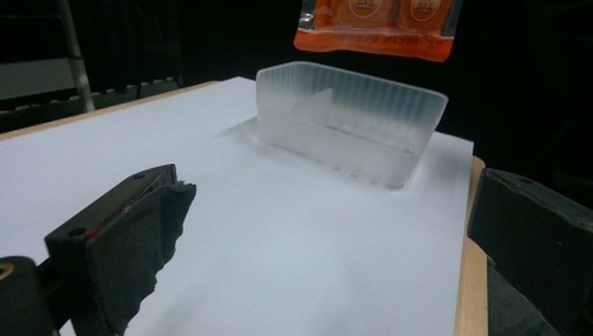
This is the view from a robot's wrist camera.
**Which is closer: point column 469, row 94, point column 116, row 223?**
point column 116, row 223

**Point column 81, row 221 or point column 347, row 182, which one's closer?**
point column 81, row 221

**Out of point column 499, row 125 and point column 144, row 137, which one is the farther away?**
point column 499, row 125

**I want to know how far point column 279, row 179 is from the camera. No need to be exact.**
14 inches

